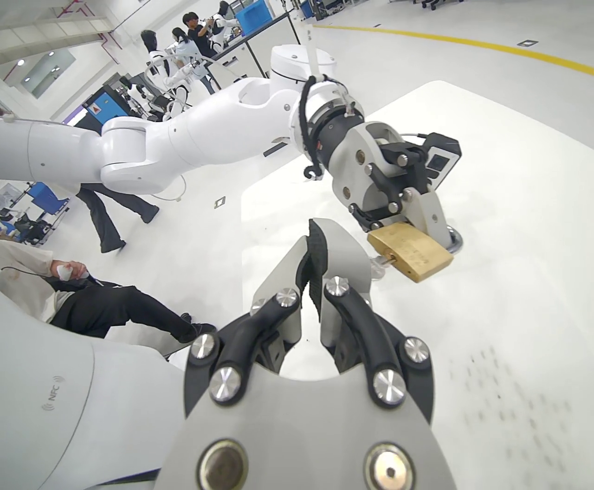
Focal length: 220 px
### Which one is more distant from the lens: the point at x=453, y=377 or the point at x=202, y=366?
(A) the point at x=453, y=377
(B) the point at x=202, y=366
A

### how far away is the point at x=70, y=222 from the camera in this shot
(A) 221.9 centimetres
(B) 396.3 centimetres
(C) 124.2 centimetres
B

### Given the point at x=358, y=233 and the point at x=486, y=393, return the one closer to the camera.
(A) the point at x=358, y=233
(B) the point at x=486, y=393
B

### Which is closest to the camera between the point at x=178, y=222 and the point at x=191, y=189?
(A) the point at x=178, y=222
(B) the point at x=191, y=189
A

